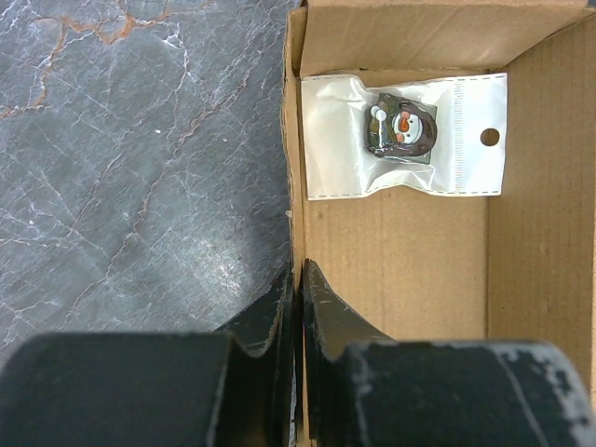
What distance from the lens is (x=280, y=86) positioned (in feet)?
0.52

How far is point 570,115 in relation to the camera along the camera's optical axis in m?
0.13

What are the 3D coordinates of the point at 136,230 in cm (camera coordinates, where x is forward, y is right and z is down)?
(16.1, -7.4, 0.3)

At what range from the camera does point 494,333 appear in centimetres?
16.6

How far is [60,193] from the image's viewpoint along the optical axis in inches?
6.24

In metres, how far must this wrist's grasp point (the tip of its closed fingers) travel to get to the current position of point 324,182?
0.04

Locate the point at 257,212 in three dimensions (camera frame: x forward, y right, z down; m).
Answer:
(0.163, -0.021, -0.005)

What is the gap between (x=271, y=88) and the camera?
15.9cm

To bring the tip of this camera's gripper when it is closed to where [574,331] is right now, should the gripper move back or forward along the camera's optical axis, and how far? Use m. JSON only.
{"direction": "back", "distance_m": 0.021}

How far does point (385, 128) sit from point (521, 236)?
71mm

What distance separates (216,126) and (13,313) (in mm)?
124

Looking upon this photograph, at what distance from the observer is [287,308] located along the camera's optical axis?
0.10 m

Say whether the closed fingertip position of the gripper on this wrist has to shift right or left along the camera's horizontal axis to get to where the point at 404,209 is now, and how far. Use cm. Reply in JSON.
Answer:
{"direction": "right", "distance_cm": 4.7}

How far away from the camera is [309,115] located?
151mm

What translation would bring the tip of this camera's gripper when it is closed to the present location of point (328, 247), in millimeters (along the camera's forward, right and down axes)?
(15, 13, -9)

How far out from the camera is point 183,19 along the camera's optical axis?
0.509ft

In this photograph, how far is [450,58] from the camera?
144 mm

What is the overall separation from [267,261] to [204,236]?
3.0cm

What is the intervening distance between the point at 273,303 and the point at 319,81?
0.10 metres

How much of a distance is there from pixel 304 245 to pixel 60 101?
0.401ft

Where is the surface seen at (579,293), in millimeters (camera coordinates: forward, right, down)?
(125, 96, 24)

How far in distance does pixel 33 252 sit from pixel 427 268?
17.7cm
